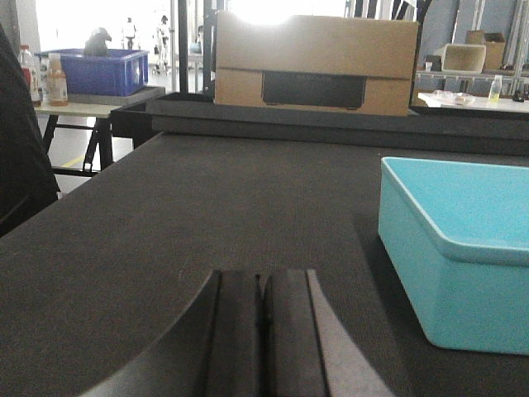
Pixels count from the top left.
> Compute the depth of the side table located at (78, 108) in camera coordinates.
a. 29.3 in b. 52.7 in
b. 52.7 in
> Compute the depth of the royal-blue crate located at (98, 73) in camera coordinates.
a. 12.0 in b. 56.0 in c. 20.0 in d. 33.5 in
b. 56.0 in
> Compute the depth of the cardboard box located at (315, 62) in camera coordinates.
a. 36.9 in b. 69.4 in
a. 36.9 in
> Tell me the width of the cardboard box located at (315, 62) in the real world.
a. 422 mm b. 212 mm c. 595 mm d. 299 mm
b. 212 mm
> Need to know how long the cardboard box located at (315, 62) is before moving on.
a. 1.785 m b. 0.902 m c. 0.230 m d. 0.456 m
d. 0.456 m
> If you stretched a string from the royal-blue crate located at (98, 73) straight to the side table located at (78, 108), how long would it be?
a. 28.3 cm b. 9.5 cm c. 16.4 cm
c. 16.4 cm
